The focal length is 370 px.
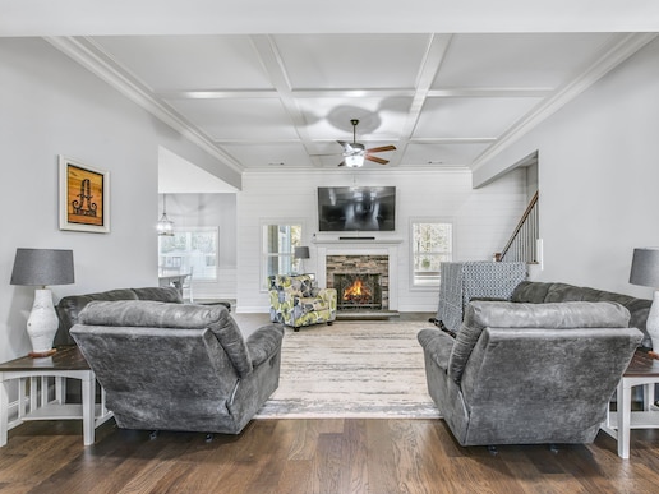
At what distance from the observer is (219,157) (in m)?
6.62

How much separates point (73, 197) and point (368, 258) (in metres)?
5.17

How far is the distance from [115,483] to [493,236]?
7075 mm

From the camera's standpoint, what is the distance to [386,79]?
3744mm

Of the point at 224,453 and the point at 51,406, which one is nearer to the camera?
the point at 224,453

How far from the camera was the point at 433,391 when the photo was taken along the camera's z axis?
103 inches

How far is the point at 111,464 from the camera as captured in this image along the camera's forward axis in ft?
7.22

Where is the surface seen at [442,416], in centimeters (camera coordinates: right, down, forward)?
(81, 121, 255)

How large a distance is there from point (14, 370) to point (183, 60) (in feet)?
8.99

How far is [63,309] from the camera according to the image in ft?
9.79

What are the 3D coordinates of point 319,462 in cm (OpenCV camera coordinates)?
(-5, 124, 212)

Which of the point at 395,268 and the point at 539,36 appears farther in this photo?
the point at 395,268

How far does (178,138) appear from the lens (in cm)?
521

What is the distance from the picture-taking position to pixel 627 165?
118 inches

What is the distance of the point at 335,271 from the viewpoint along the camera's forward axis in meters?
7.59

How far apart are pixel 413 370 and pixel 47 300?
306 centimetres

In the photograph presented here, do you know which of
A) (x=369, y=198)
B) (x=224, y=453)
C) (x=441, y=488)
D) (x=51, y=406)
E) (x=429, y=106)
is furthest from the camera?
(x=369, y=198)

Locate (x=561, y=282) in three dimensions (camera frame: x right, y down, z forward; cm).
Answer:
(268, 41, 404)

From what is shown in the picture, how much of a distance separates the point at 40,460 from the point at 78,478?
1.28ft

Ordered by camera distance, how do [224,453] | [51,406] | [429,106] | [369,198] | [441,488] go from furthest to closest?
[369,198] → [429,106] → [51,406] → [224,453] → [441,488]

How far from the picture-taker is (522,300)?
4.34 metres

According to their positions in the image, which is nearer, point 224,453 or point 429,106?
point 224,453

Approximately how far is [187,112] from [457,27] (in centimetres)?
362
